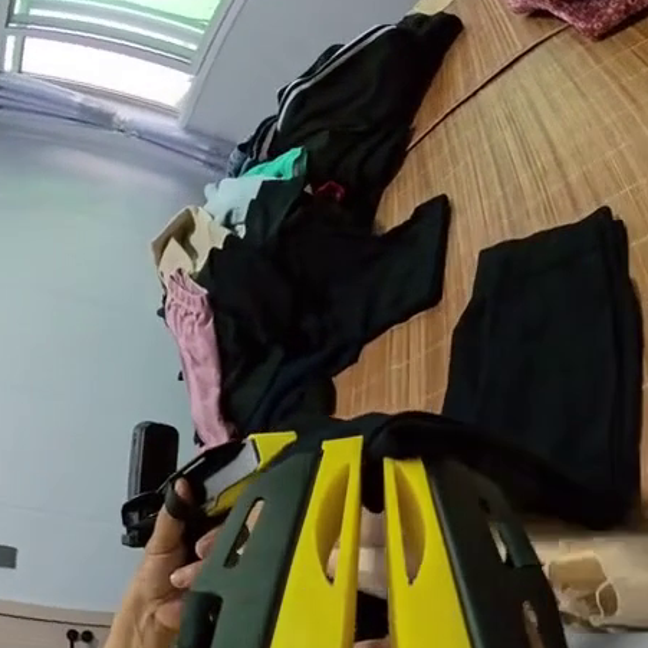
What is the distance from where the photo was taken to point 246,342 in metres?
0.93

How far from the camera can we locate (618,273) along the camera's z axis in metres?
0.34

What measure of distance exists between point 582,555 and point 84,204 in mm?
3189

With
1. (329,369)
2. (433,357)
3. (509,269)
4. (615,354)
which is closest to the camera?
(615,354)

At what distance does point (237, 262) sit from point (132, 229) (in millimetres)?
2224

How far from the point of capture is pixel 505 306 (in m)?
0.46

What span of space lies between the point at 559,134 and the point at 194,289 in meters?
0.83

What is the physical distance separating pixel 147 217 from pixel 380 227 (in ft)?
7.88

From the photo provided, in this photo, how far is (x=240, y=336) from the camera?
0.92 meters

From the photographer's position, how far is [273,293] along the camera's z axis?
84.2 cm

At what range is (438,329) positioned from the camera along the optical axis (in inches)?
23.18

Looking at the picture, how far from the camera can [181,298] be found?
100.7 cm

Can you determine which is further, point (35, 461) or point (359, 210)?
point (35, 461)

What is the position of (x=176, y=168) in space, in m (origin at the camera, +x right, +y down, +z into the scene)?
(-1.098, -1.211, 2.933)

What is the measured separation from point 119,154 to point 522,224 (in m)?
3.14

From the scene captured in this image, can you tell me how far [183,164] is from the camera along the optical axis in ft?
9.46

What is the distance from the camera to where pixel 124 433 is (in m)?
2.07

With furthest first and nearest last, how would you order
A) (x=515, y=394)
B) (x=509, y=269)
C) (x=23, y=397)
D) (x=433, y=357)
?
(x=23, y=397)
(x=433, y=357)
(x=509, y=269)
(x=515, y=394)

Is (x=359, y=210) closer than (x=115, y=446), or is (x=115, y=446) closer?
(x=359, y=210)

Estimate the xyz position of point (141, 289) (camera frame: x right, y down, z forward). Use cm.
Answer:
(-117.8, -28.0, 254.6)

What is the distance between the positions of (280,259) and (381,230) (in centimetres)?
22.2

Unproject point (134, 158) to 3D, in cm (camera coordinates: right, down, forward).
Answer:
(-140.6, -131.5, 285.2)

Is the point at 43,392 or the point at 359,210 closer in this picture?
the point at 359,210
